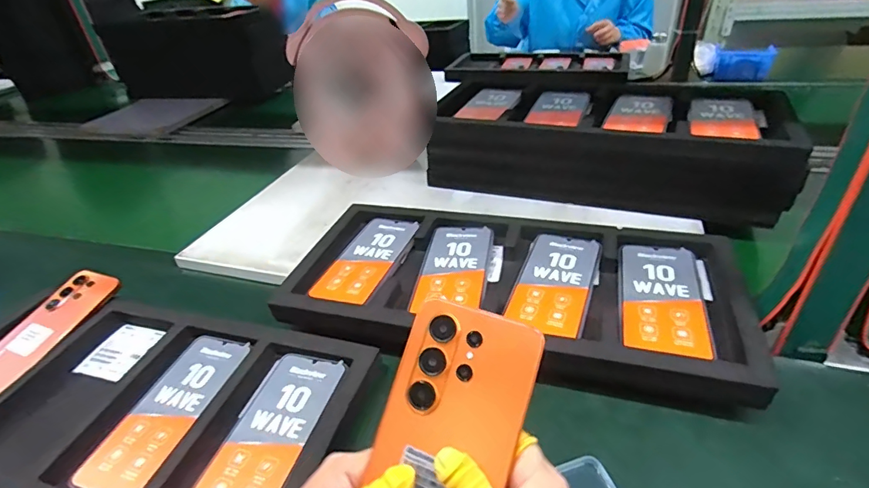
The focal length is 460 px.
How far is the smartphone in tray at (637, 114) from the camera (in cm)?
65.0
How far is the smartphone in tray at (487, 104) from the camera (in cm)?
74.3
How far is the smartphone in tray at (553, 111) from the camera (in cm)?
70.1
